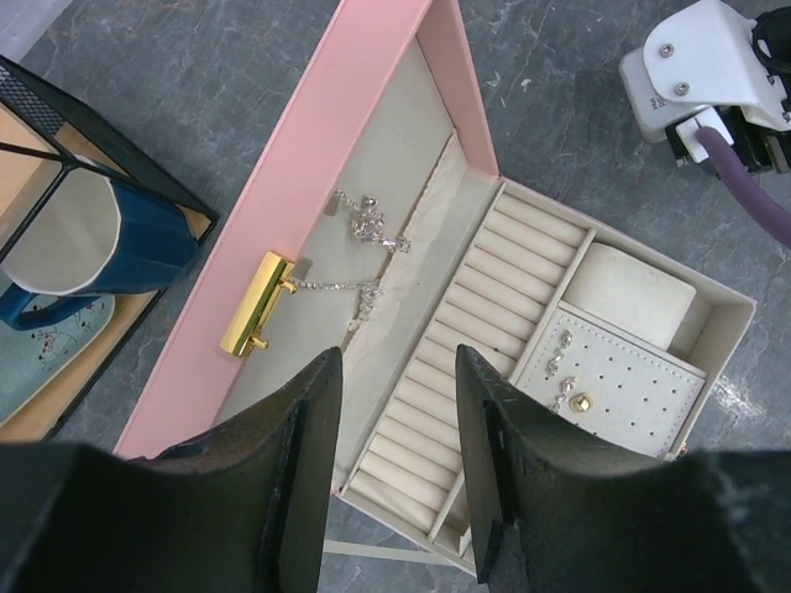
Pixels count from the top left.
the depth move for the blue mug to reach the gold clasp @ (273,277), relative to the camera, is closer
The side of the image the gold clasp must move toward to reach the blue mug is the left.
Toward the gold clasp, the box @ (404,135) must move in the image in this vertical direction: down.
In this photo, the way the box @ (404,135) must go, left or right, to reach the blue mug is left.
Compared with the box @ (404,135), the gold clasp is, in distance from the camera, closer.
